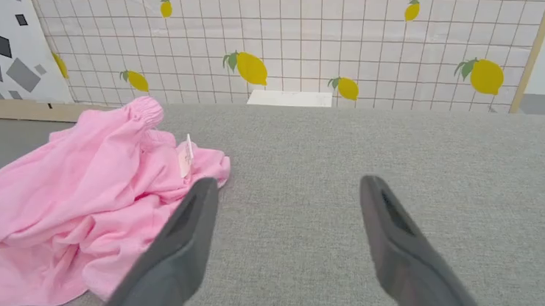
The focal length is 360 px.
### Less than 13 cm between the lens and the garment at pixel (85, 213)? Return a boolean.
False

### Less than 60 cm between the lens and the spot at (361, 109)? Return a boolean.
True

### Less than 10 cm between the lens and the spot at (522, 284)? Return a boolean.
False

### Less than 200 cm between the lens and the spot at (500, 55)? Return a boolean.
True

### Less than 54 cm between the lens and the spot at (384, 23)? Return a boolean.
False

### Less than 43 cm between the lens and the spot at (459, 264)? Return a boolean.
True

